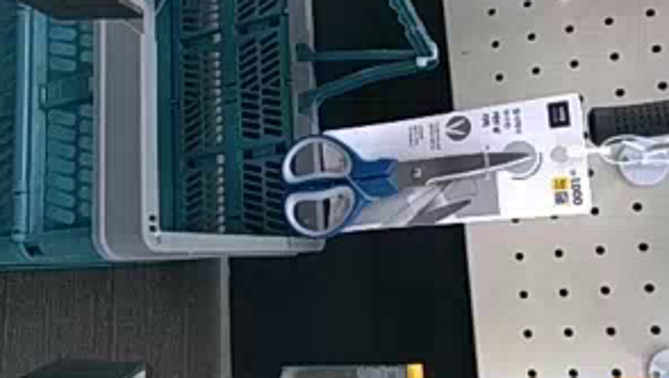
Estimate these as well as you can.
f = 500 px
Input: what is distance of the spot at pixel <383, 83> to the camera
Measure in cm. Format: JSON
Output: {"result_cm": 46.7}
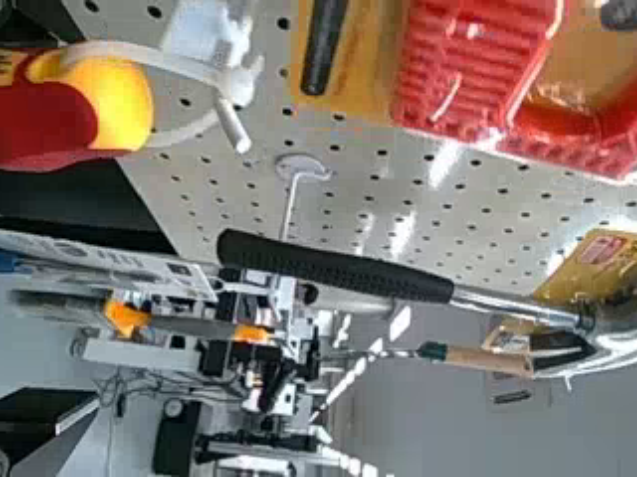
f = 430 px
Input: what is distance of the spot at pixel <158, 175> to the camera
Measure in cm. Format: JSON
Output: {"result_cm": 32.1}
